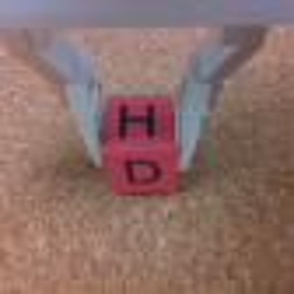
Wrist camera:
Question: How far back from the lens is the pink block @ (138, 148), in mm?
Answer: 172

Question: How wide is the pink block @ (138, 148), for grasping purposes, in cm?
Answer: 3.3

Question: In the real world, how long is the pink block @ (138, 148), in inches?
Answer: 2.0

